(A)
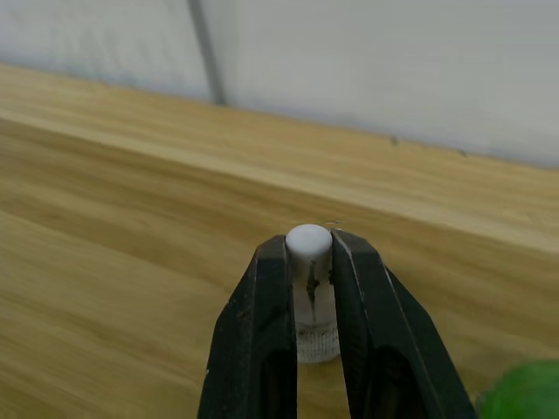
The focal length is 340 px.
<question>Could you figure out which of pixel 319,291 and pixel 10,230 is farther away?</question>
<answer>pixel 10,230</answer>
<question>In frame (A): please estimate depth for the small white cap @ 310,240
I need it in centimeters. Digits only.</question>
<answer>9.2</answer>
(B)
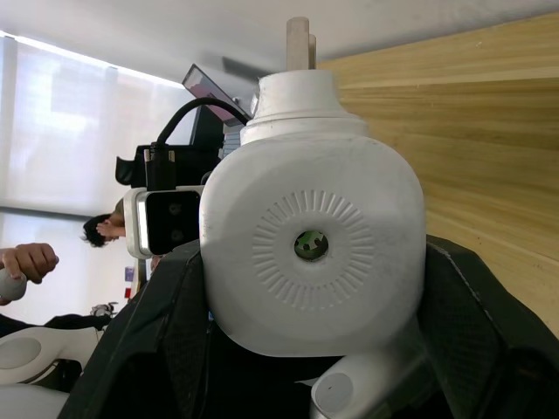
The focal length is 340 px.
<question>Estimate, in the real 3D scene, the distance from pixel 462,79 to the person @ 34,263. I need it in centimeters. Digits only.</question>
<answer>86.5</answer>
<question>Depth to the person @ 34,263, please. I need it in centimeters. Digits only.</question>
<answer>73.9</answer>
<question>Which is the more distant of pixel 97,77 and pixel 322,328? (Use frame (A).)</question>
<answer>pixel 97,77</answer>
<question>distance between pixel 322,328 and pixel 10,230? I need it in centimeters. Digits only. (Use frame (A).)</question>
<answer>17.9</answer>
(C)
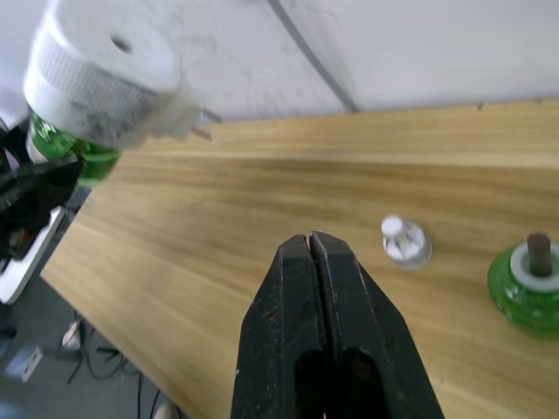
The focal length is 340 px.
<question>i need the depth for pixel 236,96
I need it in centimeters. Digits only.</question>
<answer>46.2</answer>
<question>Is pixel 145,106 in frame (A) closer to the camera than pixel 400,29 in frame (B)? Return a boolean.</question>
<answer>true</answer>
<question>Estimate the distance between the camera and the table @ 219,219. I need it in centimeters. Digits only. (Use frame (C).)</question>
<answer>40.0</answer>
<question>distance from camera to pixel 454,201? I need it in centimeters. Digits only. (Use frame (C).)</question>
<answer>25.5</answer>
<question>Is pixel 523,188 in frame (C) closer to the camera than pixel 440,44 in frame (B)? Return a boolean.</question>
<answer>true</answer>
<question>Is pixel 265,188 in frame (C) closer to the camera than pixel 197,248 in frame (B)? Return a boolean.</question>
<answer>false</answer>
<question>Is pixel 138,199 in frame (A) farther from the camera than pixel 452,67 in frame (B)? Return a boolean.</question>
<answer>false</answer>
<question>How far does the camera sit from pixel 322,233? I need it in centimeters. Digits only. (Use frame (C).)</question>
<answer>9.5</answer>
